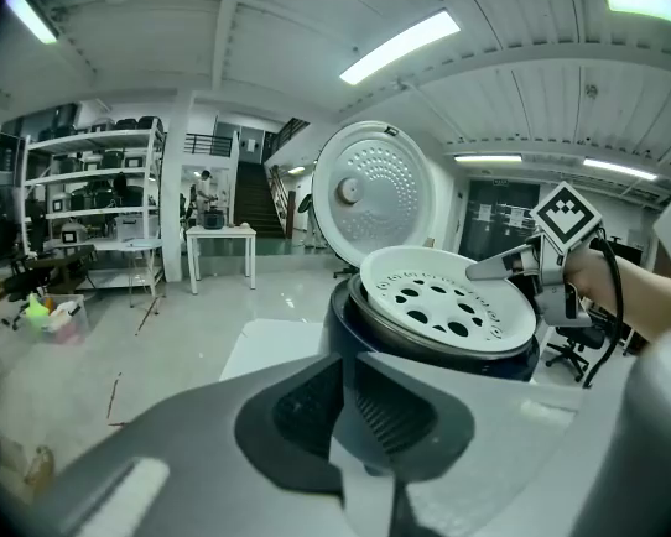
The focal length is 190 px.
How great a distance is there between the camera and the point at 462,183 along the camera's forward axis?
3800 mm

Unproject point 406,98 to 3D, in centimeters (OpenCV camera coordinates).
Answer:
(95.5, -234.3, 190.0)

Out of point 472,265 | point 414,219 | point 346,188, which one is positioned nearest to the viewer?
point 472,265

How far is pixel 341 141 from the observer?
0.25m

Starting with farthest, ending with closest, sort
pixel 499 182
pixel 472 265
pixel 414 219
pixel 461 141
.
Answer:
1. pixel 499 182
2. pixel 461 141
3. pixel 414 219
4. pixel 472 265

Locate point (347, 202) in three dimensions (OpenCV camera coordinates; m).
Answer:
(0.018, -0.106, 0.287)

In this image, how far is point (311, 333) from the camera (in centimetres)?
49.0

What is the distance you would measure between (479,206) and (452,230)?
112.3 cm

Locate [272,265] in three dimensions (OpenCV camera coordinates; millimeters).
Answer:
(-1049, -48, 3063)

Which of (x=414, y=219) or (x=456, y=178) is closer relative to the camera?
(x=414, y=219)

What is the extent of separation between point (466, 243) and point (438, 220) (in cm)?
165.6

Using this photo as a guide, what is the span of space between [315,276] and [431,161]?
10.035 feet

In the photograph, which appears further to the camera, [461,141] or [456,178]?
[456,178]

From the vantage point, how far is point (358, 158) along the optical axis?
10.91 inches

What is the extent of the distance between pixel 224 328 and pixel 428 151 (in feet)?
13.38

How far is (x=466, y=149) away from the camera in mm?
2662

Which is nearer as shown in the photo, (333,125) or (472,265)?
(472,265)

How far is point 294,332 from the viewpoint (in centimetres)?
48.3

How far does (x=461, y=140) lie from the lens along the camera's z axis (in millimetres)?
2596

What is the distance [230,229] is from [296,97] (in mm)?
2288

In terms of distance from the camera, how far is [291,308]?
2051mm

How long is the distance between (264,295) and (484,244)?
17.072 ft

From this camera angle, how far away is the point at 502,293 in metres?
0.20
